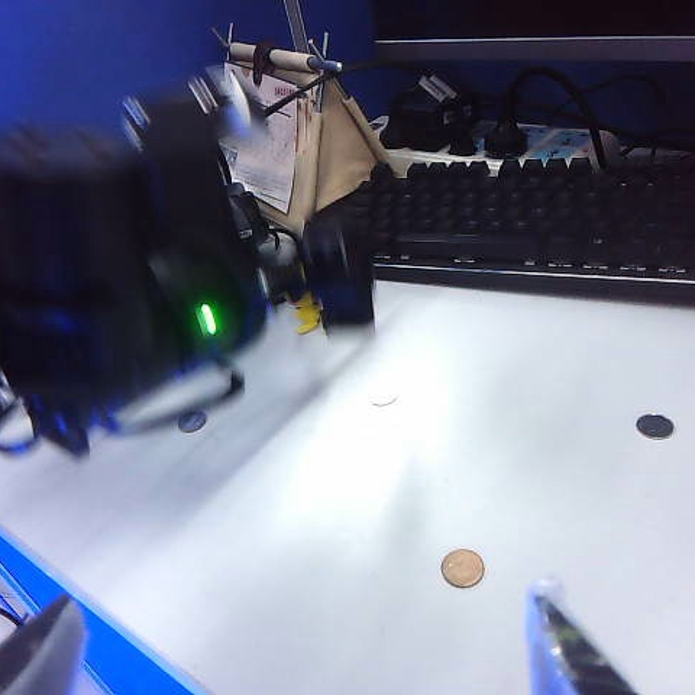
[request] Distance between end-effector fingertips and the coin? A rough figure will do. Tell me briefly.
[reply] Around 24 centimetres, I'd say.
